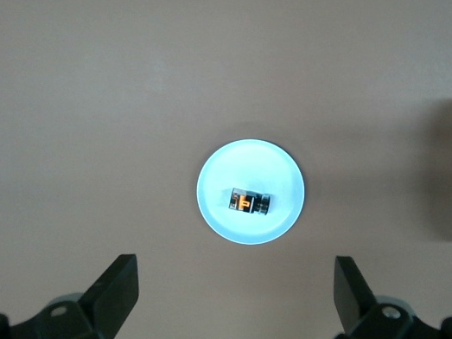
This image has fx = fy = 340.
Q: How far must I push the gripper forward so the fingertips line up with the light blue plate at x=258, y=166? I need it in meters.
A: The light blue plate at x=258, y=166: 0.425 meters.
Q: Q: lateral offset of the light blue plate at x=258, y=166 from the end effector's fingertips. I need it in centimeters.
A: 1.3 centimeters to the right to line up with the light blue plate at x=258, y=166.
